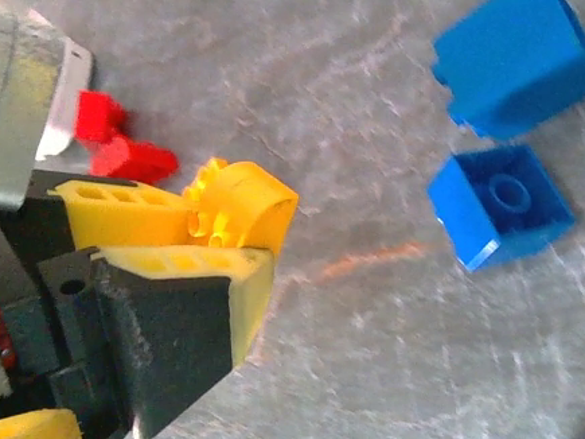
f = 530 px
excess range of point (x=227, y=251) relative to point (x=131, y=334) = 3.6 cm
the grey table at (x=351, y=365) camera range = 21.6 cm
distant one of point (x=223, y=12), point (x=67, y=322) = point (x=223, y=12)
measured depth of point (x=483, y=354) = 17.6 cm
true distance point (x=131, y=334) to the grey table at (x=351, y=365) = 10.4 cm
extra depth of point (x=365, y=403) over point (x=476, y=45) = 5.0 cm
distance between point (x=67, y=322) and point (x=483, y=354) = 13.1 cm
